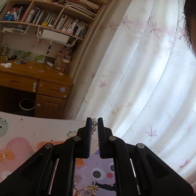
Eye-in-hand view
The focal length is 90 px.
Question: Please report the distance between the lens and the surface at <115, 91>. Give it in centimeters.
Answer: About 55.9 cm

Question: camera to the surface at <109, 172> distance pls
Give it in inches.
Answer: About 13.6 in

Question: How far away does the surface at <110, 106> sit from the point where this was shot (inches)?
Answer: About 22.3 in

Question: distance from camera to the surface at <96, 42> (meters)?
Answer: About 0.706 m

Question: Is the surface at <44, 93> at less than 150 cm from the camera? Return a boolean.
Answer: True

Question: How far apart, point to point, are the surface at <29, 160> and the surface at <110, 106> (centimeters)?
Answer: About 54.2 cm

